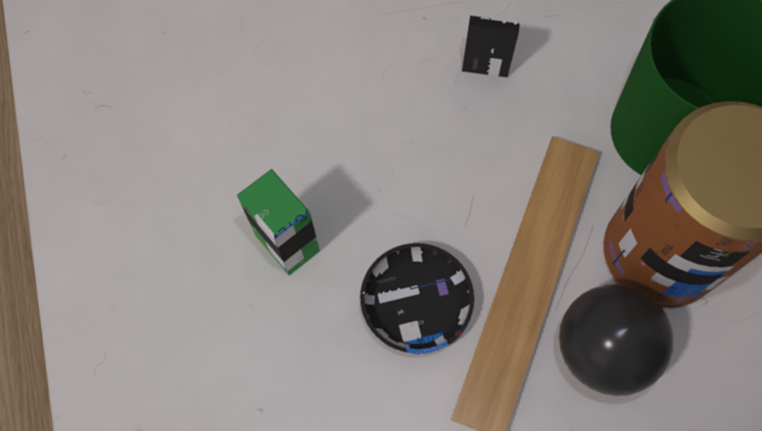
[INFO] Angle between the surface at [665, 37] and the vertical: 2°
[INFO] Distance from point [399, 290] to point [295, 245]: 3 inches
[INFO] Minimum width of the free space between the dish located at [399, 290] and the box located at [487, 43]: 5 inches
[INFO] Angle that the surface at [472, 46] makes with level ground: 90°
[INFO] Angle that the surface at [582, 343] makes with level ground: 51°
